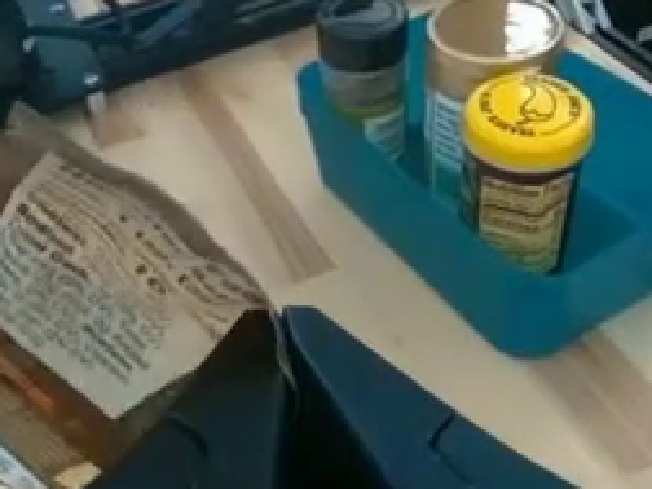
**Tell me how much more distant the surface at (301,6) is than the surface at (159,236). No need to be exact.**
The surface at (301,6) is 48 cm farther back.

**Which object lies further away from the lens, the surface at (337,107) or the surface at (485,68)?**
The surface at (337,107) is more distant.

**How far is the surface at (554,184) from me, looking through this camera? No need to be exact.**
34 cm or so.

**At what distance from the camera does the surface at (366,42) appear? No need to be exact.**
I'd estimate 39 cm.

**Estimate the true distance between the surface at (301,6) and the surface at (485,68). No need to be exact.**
roughly 26 cm

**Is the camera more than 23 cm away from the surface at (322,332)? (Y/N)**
N.

